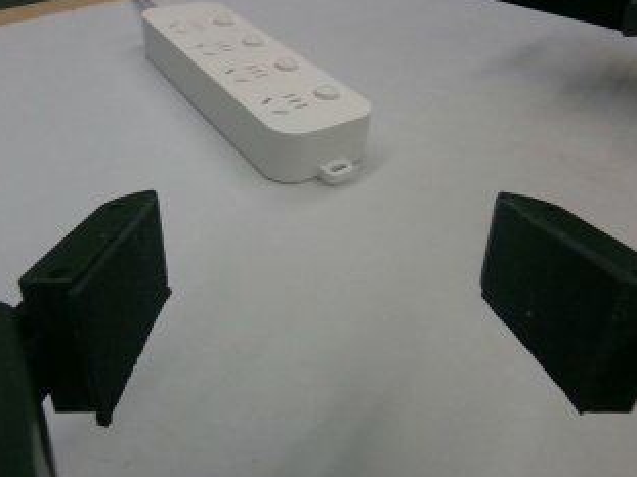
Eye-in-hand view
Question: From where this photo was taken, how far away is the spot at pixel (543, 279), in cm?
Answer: Close to 9.0 cm.

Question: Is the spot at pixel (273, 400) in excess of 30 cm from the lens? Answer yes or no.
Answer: No

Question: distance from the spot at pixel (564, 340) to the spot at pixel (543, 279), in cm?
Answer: They're about 1.2 cm apart.

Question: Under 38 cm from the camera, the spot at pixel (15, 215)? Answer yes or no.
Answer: Yes

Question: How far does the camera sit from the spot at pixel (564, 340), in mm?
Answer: It's about 85 mm away.

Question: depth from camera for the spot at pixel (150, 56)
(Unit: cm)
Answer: Roughly 33.0 cm from the viewpoint.

